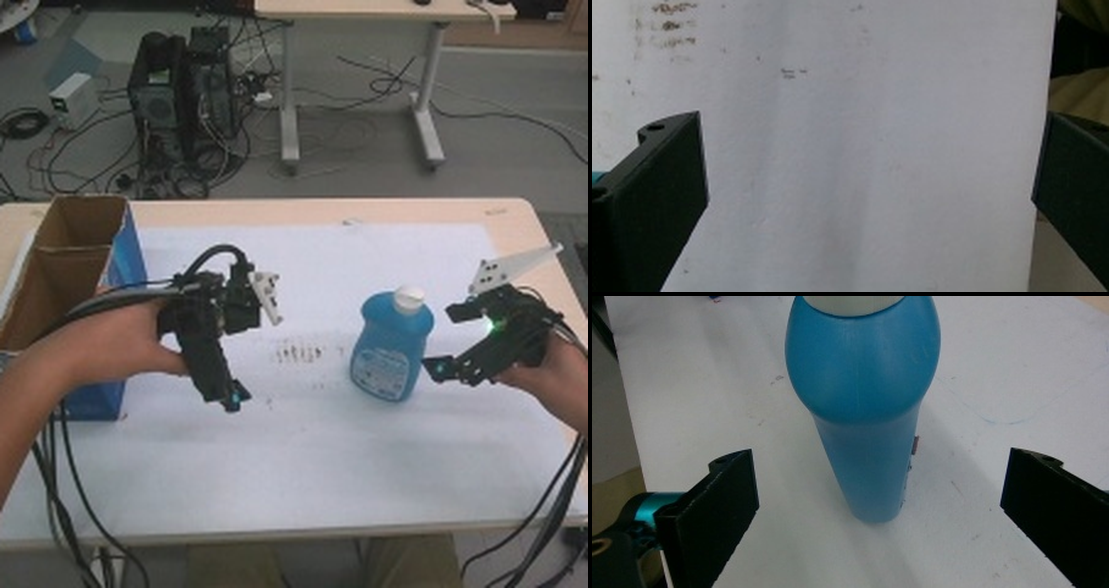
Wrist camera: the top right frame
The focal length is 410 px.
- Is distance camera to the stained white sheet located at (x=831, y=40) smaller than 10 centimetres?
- No
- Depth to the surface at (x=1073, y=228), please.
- The depth is 9.6 centimetres.
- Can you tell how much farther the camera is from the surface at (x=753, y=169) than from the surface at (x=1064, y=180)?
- Just about 16.2 centimetres.
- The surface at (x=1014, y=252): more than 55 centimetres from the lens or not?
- No
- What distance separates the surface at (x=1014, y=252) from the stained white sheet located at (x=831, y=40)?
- Estimated: 17.6 centimetres.
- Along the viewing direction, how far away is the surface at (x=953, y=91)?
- The depth is 25.6 centimetres.
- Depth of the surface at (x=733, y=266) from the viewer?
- The depth is 26.7 centimetres.
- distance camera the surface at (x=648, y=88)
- Approximately 25.3 centimetres.
